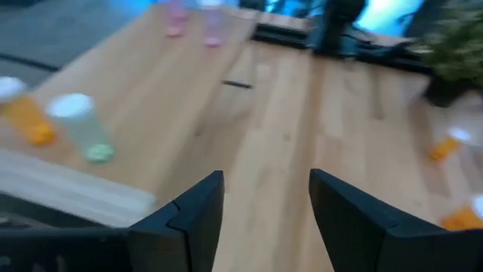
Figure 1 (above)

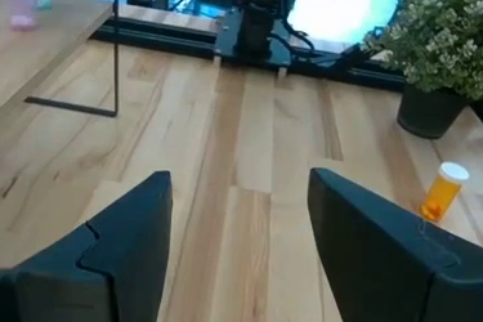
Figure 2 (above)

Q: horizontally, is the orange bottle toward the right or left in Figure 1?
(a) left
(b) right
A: (a) left
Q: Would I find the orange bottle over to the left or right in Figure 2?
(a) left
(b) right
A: (b) right
